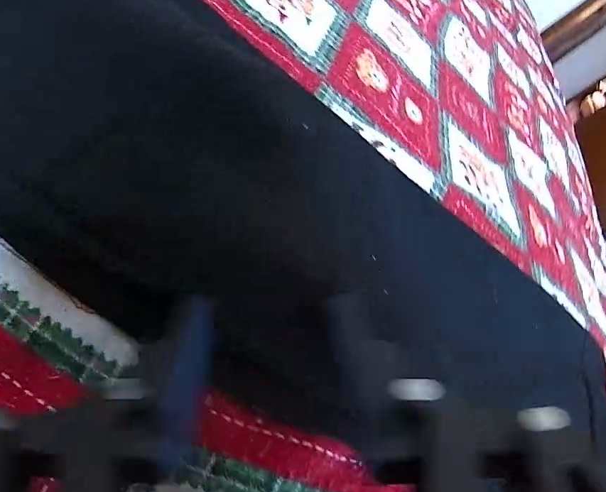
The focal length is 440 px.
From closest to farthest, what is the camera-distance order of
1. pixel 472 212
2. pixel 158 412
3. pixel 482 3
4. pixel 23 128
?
pixel 158 412, pixel 23 128, pixel 472 212, pixel 482 3

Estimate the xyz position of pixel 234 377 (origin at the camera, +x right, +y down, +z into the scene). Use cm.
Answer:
(-2.0, 4.0, 12.6)

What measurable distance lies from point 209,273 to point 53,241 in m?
0.049

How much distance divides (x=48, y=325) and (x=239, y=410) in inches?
2.38

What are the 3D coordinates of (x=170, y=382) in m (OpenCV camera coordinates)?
(-0.025, 0.027, 0.080)

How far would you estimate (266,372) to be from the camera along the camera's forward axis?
130mm

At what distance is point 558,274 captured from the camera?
31.5cm

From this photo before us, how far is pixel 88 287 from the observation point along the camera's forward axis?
0.119 meters

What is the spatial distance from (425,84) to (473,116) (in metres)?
0.069

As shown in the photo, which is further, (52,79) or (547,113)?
(547,113)

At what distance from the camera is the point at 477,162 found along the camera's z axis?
31.8 cm

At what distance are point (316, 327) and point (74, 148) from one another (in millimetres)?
96

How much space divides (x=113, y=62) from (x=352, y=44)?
0.617 ft

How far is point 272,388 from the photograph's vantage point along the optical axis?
0.423 feet

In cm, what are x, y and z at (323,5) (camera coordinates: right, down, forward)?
(1.7, -16.7, 27.3)

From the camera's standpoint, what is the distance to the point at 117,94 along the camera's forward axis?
5.22 inches

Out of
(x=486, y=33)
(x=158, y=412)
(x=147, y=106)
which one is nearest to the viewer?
(x=158, y=412)

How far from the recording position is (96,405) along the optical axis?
73 millimetres

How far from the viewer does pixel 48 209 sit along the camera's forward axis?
115 mm

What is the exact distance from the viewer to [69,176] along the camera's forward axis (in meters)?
0.119

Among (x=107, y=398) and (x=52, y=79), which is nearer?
(x=107, y=398)

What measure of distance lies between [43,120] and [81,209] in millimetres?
34
